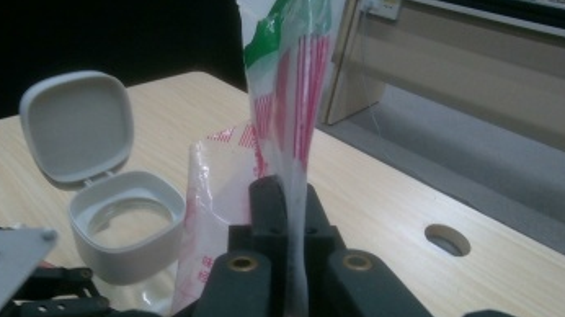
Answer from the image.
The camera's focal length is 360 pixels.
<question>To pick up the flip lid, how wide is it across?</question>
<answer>It measures about 74 millimetres.</answer>
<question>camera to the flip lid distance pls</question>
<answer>242 millimetres, roughly.</answer>
